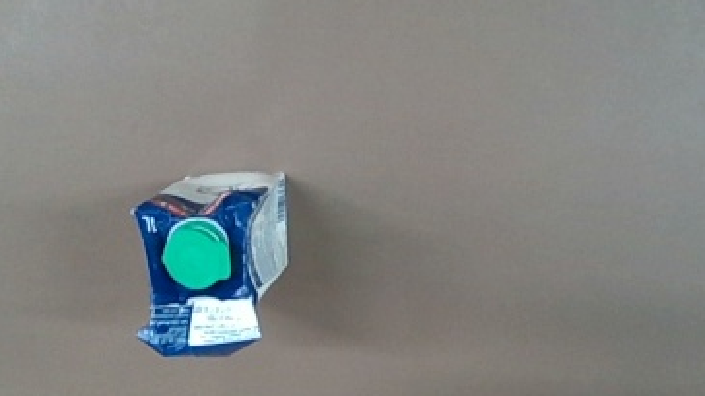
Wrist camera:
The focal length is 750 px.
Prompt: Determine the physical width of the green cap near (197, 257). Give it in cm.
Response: 3.4 centimeters.

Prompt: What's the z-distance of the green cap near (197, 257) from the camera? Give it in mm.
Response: 362 millimeters.

